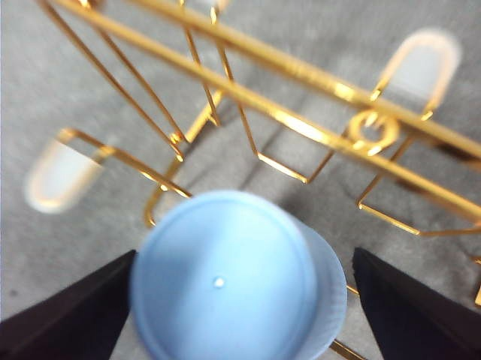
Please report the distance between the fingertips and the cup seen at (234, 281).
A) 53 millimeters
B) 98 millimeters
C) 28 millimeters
C)
